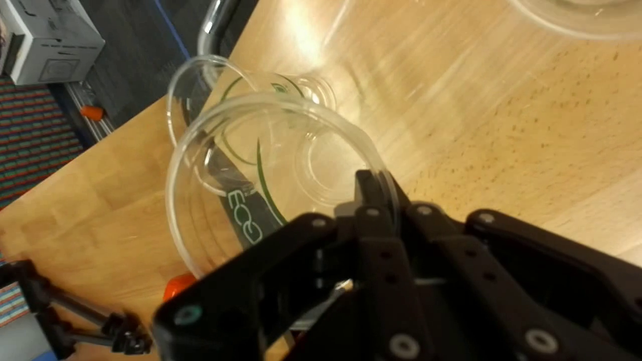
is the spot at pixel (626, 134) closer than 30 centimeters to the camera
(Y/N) Y
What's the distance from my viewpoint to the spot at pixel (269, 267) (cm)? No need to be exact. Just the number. 10
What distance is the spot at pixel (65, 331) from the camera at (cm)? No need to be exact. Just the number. 121
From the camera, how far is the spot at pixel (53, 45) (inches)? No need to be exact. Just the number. 68
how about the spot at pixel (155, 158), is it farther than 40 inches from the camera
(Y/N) N
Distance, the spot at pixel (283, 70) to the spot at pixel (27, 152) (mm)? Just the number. 2161
